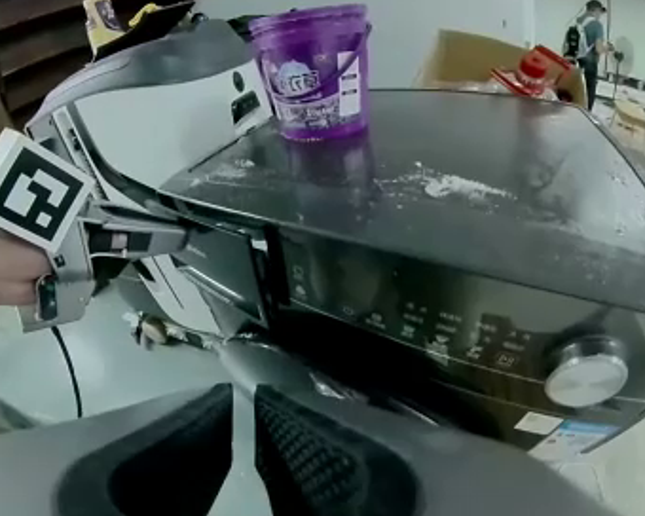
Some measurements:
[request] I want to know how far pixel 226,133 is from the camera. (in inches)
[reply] 25in
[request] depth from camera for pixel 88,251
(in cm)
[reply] 18cm
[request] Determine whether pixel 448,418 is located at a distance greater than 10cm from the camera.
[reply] Yes
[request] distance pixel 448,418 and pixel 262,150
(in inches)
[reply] 17in
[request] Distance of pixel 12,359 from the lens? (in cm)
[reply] 106cm
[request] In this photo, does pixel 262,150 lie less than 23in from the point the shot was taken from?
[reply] Yes
